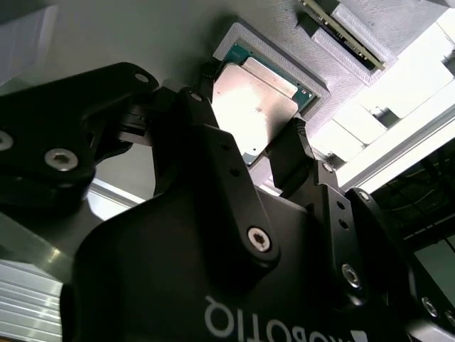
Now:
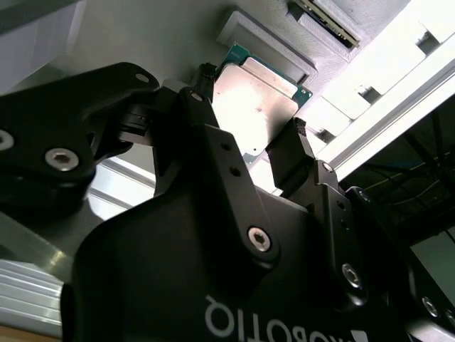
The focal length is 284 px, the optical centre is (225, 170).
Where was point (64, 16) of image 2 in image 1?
[29, 24]
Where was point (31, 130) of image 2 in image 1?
on the gripper
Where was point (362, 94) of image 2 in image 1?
[377, 116]
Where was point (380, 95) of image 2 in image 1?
[399, 119]
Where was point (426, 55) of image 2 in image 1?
[453, 76]
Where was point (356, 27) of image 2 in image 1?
[381, 46]
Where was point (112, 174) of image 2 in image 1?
[95, 197]
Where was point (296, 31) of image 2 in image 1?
[305, 46]
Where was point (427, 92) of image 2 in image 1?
[452, 116]
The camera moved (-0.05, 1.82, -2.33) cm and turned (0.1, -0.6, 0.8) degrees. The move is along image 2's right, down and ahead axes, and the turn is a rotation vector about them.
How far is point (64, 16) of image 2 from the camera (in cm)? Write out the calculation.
In image 1: (29, 24)
Lens distortion: too large to triangulate
Estimated depth ~ 14.1 cm
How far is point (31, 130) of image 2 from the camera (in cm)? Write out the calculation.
In image 1: it moves with the camera, so can't triangulate
Estimated depth ~ 6.5 cm
